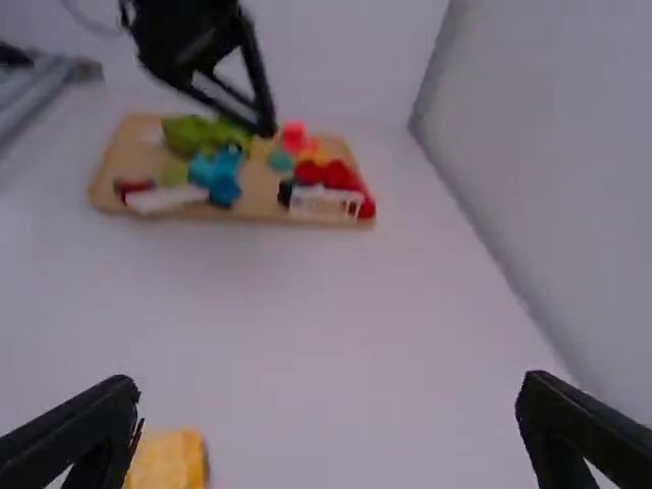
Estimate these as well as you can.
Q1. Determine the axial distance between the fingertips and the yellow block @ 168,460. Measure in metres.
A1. 0.10 metres

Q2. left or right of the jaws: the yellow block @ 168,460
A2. Left

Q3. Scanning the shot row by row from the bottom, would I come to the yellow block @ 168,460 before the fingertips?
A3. Yes

